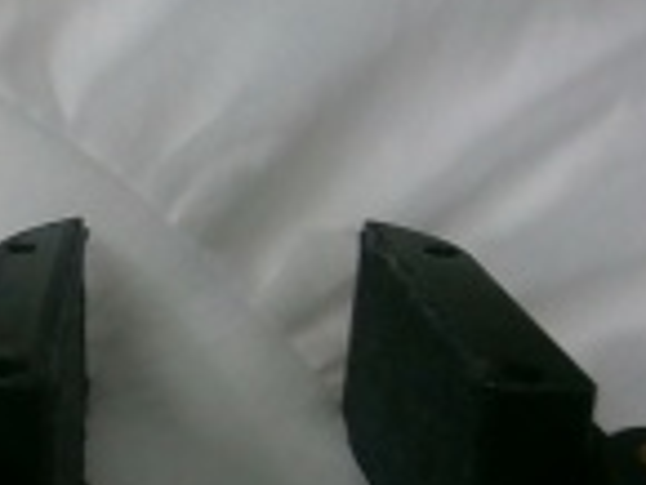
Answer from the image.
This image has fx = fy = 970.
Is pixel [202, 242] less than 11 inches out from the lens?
yes
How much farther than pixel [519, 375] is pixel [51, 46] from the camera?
Roughly 4.7 inches.
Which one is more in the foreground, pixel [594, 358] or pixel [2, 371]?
Pixel [2, 371] is closer to the camera.
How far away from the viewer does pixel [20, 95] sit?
Its depth is about 7.7 inches.
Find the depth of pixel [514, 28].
8.4 inches or so.
